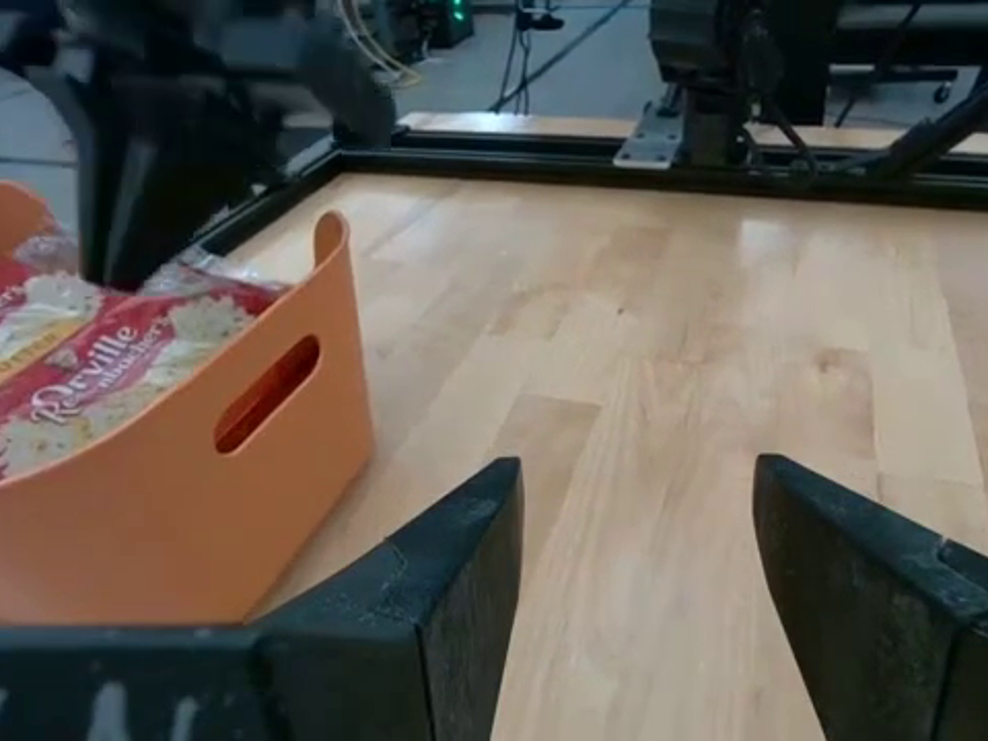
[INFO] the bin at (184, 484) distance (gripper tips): 17.5 cm
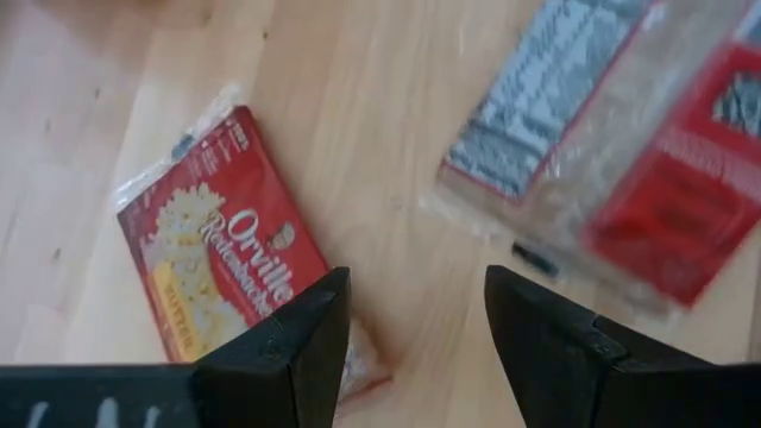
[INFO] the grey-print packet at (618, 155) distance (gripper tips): 9.4 cm
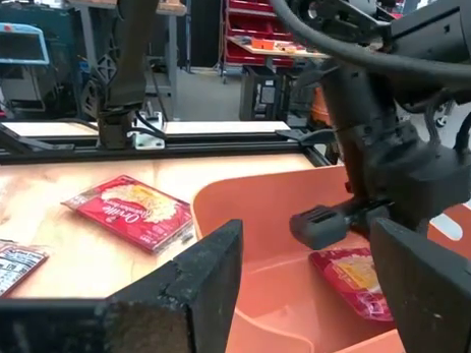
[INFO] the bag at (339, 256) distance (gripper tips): 30.2 cm
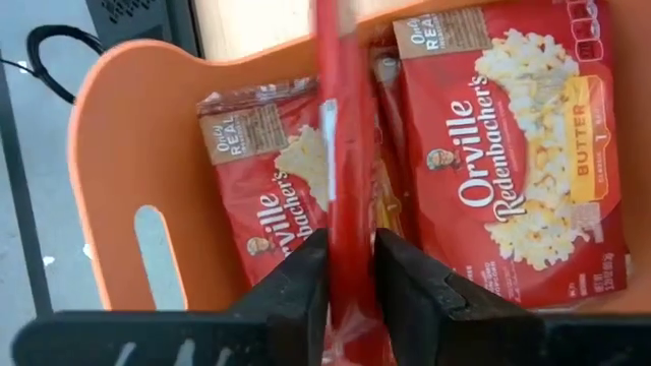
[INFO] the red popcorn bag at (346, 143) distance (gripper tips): 3.6 cm
